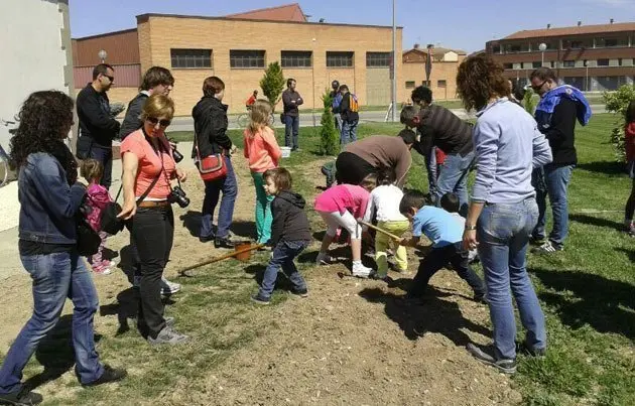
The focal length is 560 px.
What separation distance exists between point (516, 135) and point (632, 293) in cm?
269

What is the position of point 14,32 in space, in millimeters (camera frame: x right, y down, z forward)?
(-5814, -3270, 10742)

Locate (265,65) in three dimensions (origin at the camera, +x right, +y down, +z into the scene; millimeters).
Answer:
(-3841, -10143, 41406)

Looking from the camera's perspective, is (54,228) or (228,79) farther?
(228,79)

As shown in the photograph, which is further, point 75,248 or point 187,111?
point 187,111

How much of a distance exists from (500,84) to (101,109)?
417 cm

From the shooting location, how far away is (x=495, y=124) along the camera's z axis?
343 centimetres

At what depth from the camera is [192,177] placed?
36.1 ft

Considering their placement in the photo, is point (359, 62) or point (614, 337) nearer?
point (614, 337)

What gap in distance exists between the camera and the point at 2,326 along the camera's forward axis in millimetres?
4703

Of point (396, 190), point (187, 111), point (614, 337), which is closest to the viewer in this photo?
point (614, 337)

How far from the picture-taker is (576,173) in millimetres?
12391

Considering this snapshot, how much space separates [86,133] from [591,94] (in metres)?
70.0

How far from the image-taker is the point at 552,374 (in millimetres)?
3730

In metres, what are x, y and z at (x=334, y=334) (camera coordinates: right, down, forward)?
(0.13, 1.02, 4.33)

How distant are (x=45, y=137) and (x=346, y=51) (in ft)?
145

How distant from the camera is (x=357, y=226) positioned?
5.75m

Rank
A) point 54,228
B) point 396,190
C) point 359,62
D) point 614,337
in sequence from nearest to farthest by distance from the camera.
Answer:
point 54,228
point 614,337
point 396,190
point 359,62

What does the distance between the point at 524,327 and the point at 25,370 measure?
3.62 meters

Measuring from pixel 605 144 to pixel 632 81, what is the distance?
2655 inches

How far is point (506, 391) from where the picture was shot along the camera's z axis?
11.8ft

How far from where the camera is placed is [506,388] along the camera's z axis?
365 centimetres

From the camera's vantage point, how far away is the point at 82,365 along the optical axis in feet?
11.9
